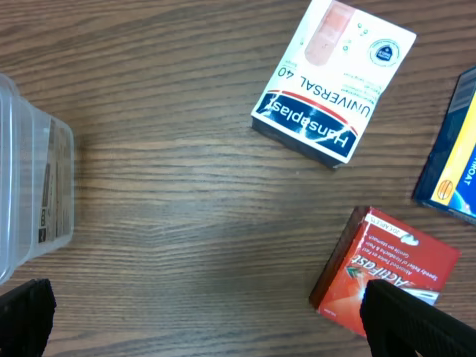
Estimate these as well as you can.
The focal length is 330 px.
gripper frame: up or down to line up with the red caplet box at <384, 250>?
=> down
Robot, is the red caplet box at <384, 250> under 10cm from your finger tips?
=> no
